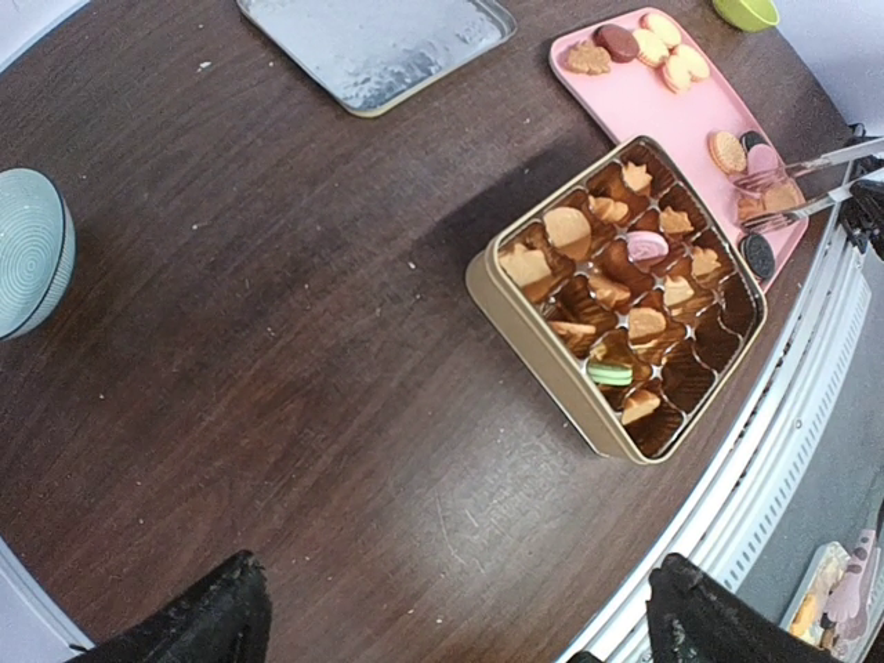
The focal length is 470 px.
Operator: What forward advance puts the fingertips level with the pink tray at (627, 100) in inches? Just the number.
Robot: 14.7
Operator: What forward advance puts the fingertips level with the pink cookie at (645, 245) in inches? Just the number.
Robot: 9.7
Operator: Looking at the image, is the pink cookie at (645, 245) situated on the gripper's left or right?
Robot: right
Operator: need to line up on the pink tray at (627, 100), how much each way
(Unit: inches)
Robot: right 6.2, then up 5.6
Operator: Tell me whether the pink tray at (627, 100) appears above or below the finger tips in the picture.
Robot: above
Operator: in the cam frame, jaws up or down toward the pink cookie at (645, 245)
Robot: up
